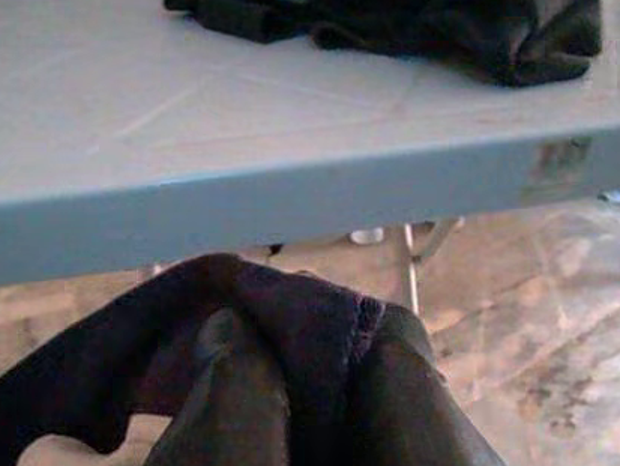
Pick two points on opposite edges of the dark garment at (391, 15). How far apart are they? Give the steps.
Physical size ≈ 25.9 cm
Opposite edges: (192, 15), (599, 15)
Apparent size = 599 − 192 = 407 px
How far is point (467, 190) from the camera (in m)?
0.301
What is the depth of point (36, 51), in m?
0.396
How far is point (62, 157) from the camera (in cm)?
26.6
